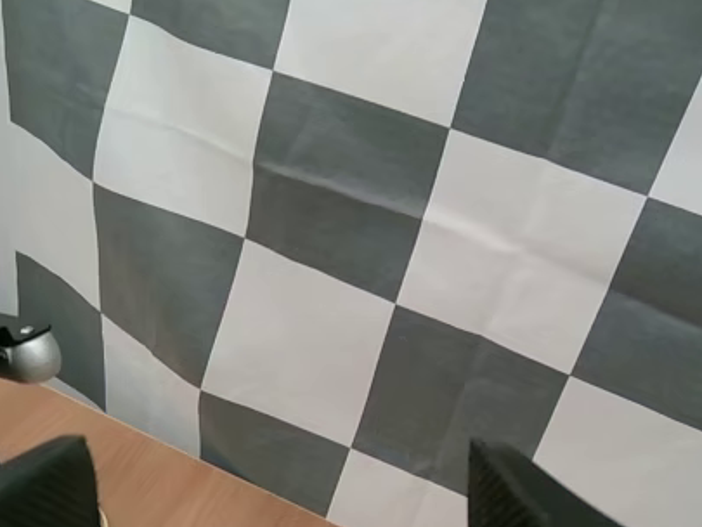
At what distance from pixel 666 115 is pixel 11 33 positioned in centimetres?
59.8

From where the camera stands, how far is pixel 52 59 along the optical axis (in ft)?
2.113

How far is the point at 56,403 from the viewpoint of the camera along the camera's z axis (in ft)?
2.324

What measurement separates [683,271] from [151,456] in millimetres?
518

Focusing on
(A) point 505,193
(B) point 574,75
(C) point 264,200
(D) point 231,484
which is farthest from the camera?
(D) point 231,484

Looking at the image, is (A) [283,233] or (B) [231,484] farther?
(B) [231,484]

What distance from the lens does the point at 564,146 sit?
0.496 m

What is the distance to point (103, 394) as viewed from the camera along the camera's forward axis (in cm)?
77.6

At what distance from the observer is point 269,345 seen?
2.098 feet

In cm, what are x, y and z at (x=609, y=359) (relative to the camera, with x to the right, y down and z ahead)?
(20.3, 7.6, 52.2)

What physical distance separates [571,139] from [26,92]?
0.525 m

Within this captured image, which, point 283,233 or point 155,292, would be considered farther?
point 155,292

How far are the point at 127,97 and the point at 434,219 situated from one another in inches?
11.92

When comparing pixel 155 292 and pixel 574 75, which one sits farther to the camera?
pixel 155 292

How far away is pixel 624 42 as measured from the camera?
1.511ft

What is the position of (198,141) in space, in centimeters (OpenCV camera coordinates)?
(-13.7, -10.9, 60.7)

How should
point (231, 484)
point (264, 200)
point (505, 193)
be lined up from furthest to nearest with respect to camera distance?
point (231, 484) > point (264, 200) > point (505, 193)

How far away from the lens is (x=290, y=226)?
604mm

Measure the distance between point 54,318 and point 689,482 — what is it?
0.679 m

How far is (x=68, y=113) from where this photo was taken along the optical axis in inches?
25.71

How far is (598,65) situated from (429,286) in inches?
8.51

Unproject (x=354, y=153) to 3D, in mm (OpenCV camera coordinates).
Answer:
(3, -91, 562)

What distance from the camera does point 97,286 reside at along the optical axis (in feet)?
2.344
